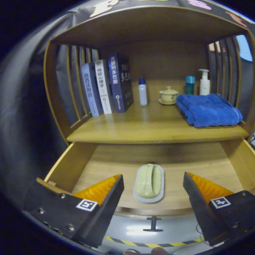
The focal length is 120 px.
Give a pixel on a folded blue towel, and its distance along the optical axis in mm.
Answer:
[209, 109], 242 mm

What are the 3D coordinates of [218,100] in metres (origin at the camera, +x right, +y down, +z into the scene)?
(0.287, -0.107, 0.282)

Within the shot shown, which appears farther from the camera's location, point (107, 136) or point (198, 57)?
point (198, 57)

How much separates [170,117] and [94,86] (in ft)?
1.002

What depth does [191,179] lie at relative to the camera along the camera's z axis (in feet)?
0.344

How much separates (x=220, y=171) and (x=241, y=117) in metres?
0.194

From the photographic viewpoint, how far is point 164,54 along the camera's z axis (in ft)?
1.356

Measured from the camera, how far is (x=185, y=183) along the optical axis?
4.68 inches

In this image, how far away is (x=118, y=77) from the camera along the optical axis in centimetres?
37.2

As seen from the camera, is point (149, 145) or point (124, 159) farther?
point (149, 145)

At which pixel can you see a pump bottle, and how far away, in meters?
[204,82], 0.363 meters

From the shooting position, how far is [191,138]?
0.230 m

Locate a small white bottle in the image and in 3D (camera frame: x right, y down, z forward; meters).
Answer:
(143,92), at (0.057, -0.162, 0.441)

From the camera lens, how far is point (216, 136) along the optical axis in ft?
0.708

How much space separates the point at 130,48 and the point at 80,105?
38.0 cm

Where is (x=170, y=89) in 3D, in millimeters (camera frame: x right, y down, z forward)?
(169, -180, 427)

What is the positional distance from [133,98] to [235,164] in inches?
21.18

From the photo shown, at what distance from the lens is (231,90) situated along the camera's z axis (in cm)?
24.8

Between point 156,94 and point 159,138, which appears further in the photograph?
point 156,94

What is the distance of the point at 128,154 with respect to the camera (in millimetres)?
391

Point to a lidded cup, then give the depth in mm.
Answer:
[168,95], 416 mm
